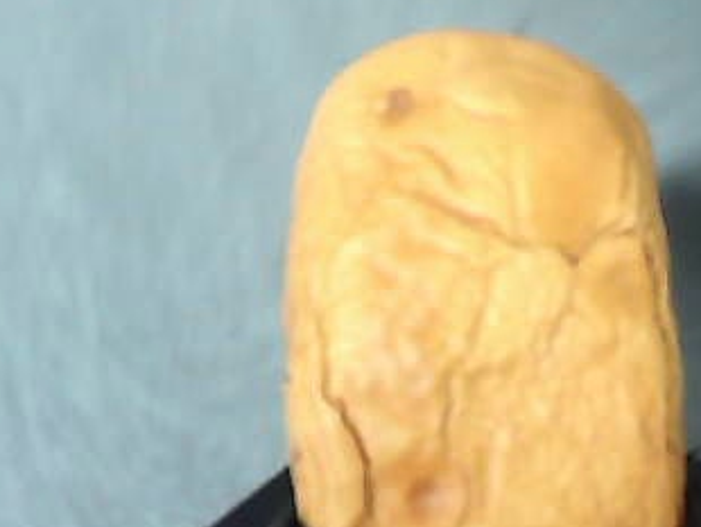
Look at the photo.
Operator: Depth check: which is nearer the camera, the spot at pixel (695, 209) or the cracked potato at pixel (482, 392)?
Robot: The cracked potato at pixel (482, 392) is closer to the camera.
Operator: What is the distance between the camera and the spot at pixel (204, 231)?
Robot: 0.220 metres or so.
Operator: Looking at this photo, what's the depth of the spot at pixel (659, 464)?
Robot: That's 0.104 metres.
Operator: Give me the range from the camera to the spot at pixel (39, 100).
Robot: Around 0.237 metres.
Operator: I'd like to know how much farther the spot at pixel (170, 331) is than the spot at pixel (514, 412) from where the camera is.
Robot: The gap is 0.115 metres.
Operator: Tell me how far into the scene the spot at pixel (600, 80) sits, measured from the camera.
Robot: I'd say 0.124 metres.
